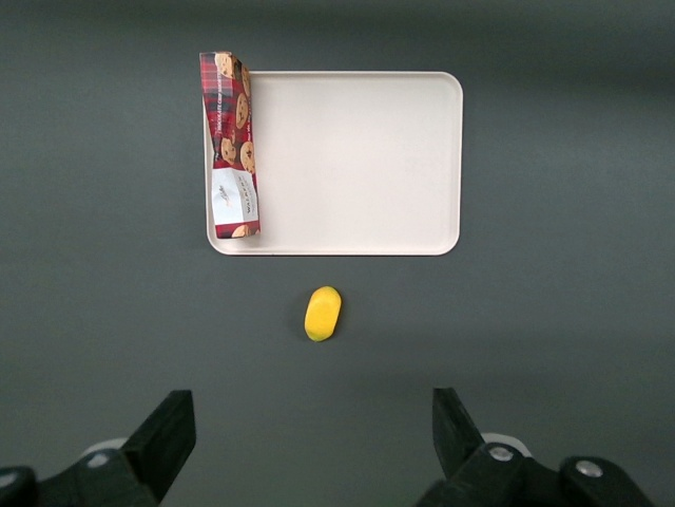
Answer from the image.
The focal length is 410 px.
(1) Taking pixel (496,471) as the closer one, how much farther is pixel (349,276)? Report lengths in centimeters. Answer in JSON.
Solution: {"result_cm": 51.1}
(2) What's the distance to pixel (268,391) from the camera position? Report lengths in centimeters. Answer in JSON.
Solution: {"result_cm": 62.2}
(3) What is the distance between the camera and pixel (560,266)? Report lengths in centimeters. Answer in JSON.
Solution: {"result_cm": 60.6}
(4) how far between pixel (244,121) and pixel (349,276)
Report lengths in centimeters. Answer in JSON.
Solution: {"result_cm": 26.8}
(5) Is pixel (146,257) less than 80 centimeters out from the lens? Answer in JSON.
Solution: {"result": true}
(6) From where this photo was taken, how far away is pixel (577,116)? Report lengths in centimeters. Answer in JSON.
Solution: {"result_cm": 59.6}
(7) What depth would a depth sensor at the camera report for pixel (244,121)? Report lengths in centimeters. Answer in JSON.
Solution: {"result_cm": 58.2}
